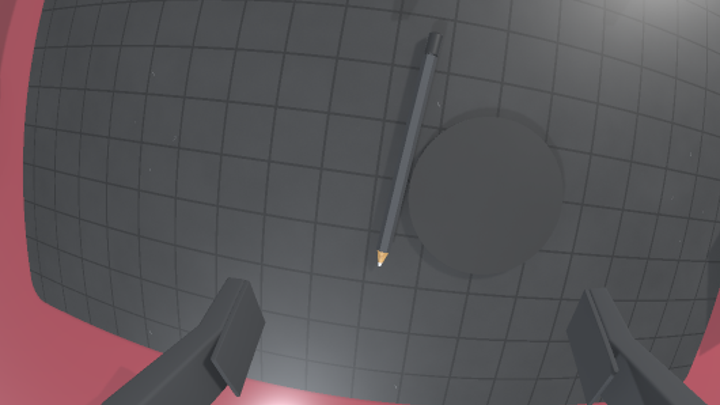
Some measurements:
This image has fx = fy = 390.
Q1. Determine whether point x=472, y=69 is within 240 mm of the end-effector fingertips. Yes or no?
A1. yes

Q2. am i left of point x=26, y=163
Yes or no?
A2. no

Q3. Need the left-right offset of point x=260, y=351 wrt the fingertips. Roughly is fine.
A3. left by 102 mm

Q4. What's the image-vertical offset of point x=260, y=351 from the gripper's line in the wrist camera? Roughly is fine.
A4. down by 112 mm

